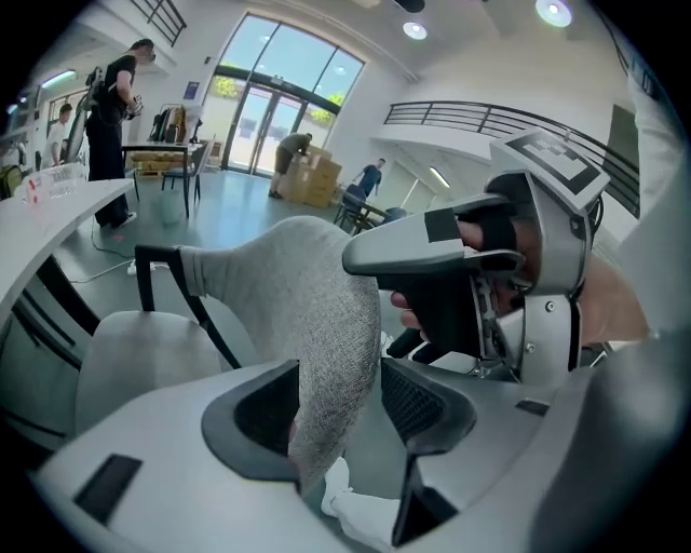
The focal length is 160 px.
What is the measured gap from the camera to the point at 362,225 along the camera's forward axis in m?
2.533

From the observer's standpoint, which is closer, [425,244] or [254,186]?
[425,244]

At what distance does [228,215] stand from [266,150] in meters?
3.462

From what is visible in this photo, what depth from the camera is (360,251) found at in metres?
0.120

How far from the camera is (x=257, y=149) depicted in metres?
3.501

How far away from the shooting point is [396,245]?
10.8 cm

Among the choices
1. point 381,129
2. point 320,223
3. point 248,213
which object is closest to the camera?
point 320,223

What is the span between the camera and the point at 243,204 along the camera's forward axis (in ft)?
7.040

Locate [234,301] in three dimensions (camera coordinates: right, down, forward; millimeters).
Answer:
(-223, 50, 291)

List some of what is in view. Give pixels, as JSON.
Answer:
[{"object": "backrest", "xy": [314, 323]}]

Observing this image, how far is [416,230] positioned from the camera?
102 mm

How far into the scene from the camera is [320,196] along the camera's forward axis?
3.540 meters

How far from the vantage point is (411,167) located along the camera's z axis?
4939 millimetres

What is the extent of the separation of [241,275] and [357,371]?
0.261m

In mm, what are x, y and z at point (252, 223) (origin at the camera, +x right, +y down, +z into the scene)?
(-1174, -681, 1835)

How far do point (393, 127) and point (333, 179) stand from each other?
2466 mm

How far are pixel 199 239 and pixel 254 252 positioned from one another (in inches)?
61.76

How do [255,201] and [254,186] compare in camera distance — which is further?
[254,186]
